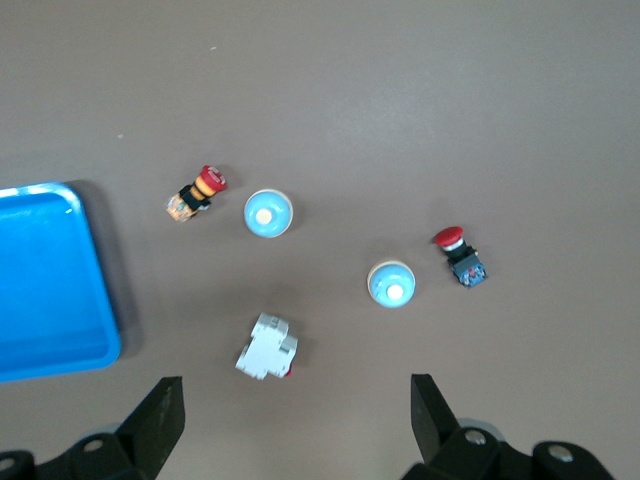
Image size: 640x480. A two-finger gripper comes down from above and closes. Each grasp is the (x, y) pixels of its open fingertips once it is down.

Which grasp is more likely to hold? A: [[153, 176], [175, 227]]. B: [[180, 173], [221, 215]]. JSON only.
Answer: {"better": "B", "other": "slips"}

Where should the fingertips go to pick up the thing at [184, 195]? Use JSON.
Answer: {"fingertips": [[184, 178], [216, 210]]}

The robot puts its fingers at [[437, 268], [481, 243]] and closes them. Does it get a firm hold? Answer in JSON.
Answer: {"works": true}

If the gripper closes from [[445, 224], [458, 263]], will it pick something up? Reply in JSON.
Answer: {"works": false, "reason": "finger_hits_object"}

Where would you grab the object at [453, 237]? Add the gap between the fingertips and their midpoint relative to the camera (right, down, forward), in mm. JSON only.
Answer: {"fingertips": [[440, 266], [477, 244]], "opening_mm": 57, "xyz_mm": [183, 19, 516]}

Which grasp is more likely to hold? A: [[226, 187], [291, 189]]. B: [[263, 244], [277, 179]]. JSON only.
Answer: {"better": "B", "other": "slips"}

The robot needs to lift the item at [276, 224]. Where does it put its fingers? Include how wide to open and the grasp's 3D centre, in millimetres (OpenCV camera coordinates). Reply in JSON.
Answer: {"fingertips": [[250, 189], [290, 235]], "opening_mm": 80, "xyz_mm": [-68, -38, 510]}

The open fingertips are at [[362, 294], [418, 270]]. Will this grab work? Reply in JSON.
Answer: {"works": true}

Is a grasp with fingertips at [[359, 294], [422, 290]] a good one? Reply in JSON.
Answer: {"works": true}

